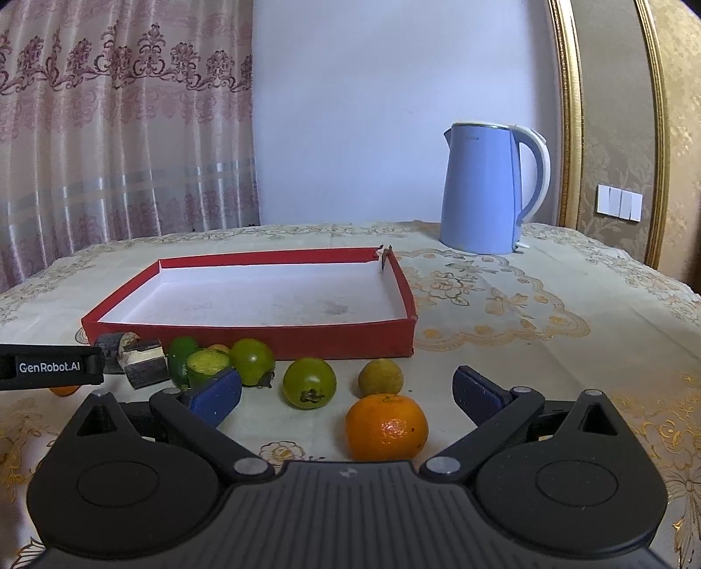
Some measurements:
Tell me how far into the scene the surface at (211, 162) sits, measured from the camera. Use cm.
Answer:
119.9 centimeters.
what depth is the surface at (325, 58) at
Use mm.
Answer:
1053 millimeters.
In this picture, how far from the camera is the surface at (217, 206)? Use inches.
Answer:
50.0 inches.
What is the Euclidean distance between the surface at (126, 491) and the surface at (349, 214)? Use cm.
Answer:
128.2 centimeters.
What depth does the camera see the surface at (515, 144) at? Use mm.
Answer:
469 millimeters.
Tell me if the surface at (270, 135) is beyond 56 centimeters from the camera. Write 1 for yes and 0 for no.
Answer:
1
